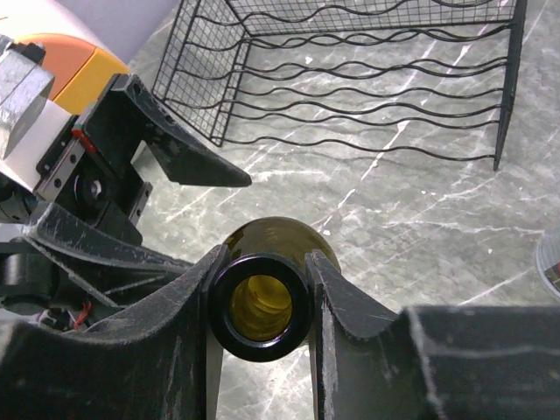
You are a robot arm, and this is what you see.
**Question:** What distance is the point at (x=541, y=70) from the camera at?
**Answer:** About 17 in from the camera.

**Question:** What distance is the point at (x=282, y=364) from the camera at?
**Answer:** About 17 in from the camera.

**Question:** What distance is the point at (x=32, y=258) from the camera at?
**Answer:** About 18 in from the camera.

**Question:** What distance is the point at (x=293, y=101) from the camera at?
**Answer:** About 21 in from the camera.

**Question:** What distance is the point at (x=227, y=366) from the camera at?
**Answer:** About 18 in from the camera.

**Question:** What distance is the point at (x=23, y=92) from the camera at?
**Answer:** About 8 in from the camera.

